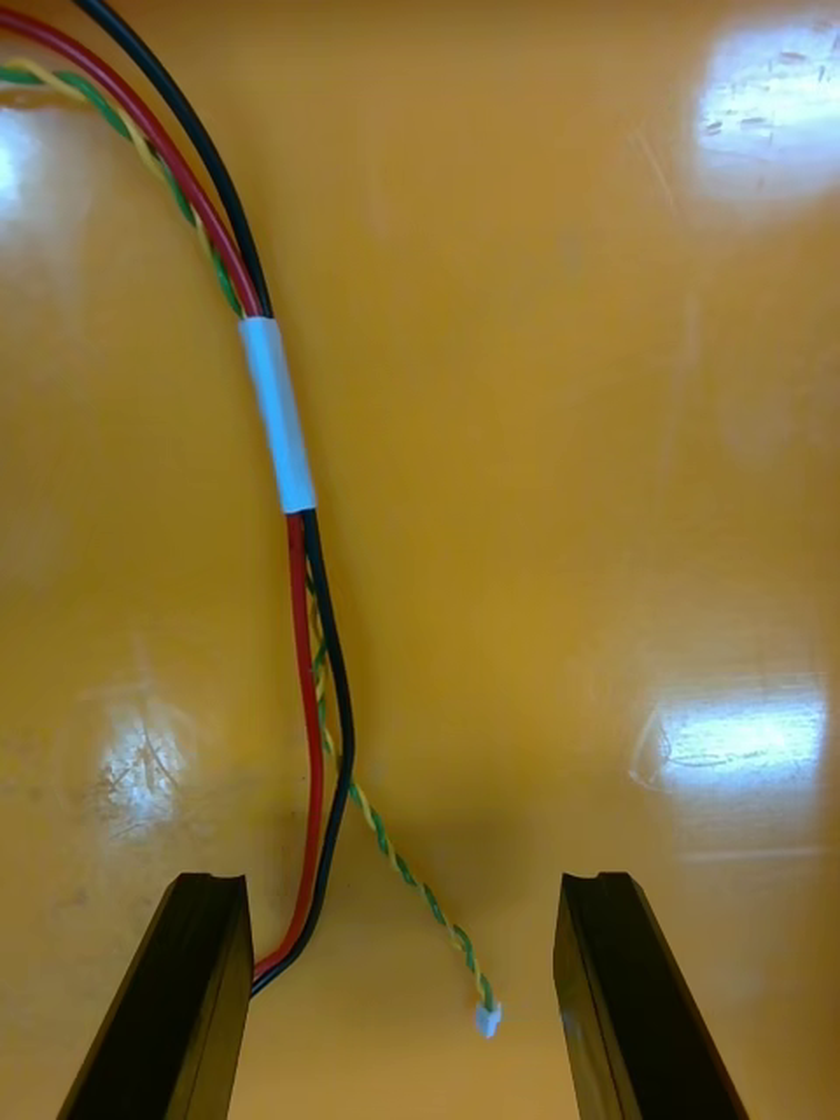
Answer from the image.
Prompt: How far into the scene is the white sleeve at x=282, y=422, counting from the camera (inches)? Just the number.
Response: 3.4

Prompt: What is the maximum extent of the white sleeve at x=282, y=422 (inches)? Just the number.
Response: 1.0

